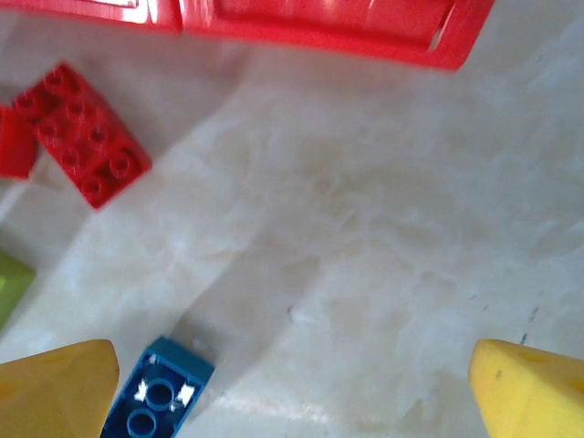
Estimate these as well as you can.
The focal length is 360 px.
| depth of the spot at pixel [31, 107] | 0.162 m. |
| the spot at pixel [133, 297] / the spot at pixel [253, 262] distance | 0.063 m. |
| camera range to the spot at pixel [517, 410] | 0.076 m. |
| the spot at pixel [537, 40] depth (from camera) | 0.180 m. |
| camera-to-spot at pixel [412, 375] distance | 0.181 m. |
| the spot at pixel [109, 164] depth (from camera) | 0.163 m. |
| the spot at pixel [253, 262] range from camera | 0.181 m. |
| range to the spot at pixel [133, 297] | 0.181 m. |
